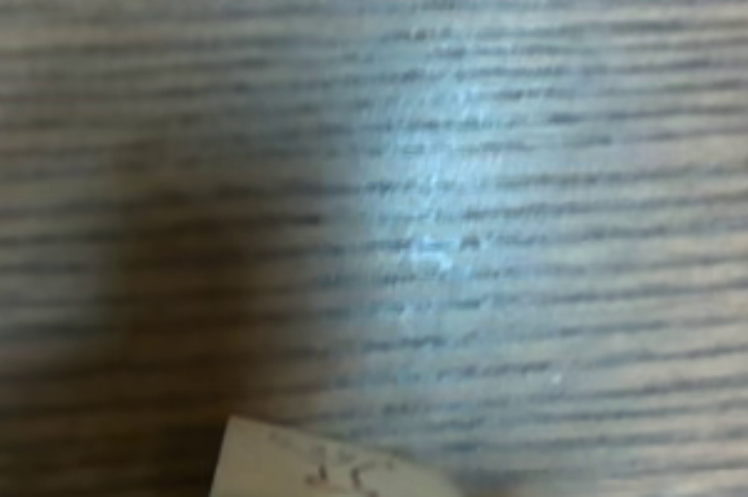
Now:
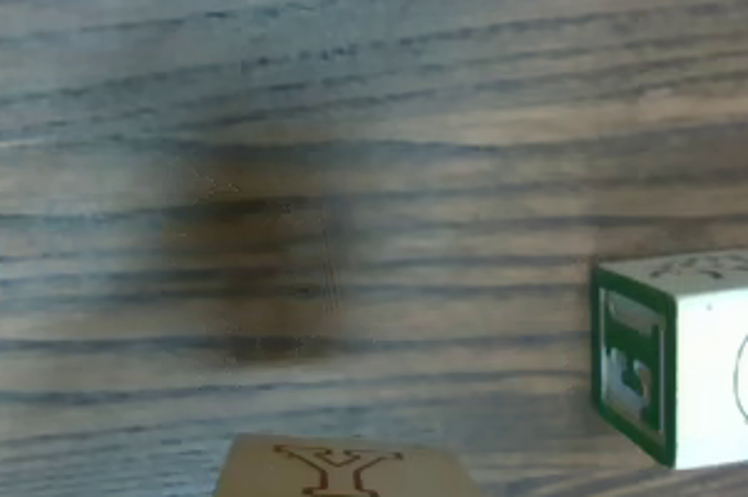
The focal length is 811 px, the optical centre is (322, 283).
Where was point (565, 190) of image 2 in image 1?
out of view
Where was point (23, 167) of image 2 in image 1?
out of view
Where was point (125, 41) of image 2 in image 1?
out of view
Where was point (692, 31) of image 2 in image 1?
out of view
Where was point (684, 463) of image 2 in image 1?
out of view
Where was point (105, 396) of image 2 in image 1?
out of view
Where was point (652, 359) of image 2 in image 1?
out of view
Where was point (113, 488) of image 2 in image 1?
out of view
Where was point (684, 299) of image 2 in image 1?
out of view
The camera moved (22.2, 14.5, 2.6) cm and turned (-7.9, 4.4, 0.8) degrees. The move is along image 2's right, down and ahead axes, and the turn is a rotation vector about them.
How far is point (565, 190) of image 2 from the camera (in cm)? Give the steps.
Same point in image 1: out of view, so can't triangulate
Depth by eye ≈ 15.0 cm
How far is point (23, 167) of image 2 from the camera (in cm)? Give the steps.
Same point in image 1: out of view, so can't triangulate
Depth by eye ≈ 13.7 cm
